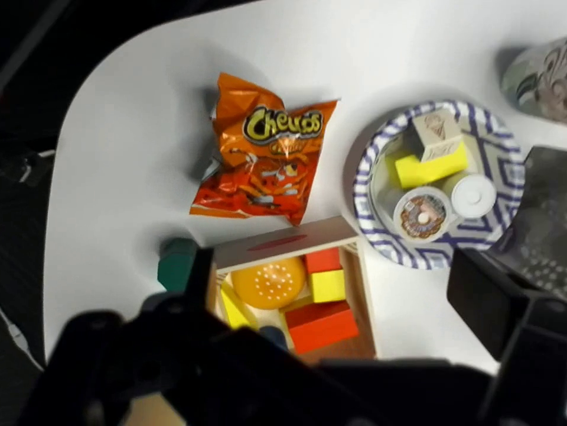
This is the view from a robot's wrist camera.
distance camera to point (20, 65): 9.2in
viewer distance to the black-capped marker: not in view
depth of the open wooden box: 15.3in
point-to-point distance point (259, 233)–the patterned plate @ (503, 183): 9.1in
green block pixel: (176, 263)
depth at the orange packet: 14.1in
